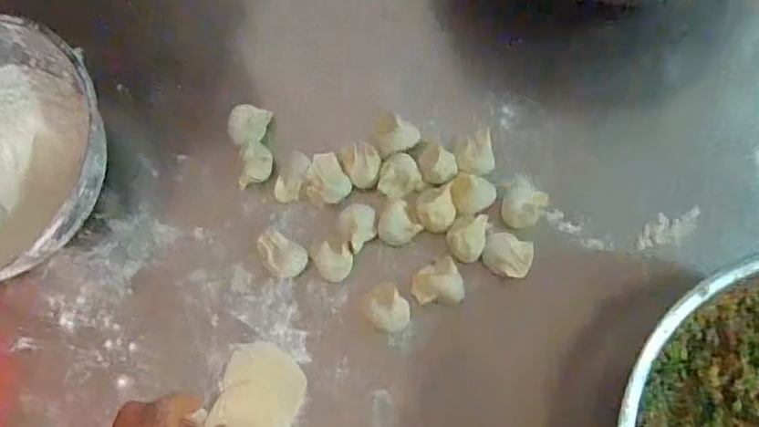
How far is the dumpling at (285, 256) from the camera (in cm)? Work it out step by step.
Edges: (256, 240), (304, 269)
Physical span ≈ 4.6 cm
Span in pixels = √((304 - 256)² + (269 - 240)²) = 56 px
Focal length ≈ 600 px
Distance = focal length × physical span / span in pixels = 600 × 4.6 / 56 = 49.3 cm
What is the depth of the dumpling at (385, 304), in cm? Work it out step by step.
Edges: (387, 283), (387, 333)
Physical span ≈ 3.9 cm
Span in pixels = 333 - 283 = 50 px
Distance = focal length × physical span / span in pixels = 600 × 3.9 / 50 = 46.8 cm
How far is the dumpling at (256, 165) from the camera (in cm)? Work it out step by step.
Edges: (256, 141), (256, 183)
Physical span ≈ 3.5 cm
Span in pixels = 183 - 141 = 42 px
Distance = focal length × physical span / span in pixels = 600 × 3.5 / 42 = 50.0 cm
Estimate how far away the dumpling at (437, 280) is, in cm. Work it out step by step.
Edges: (411, 284), (464, 284)
Physical span ≈ 4.2 cm
Span in pixels = 464 - 411 = 53 px
Distance = focal length × physical span / span in pixels = 600 × 4.2 / 53 = 47.5 cm
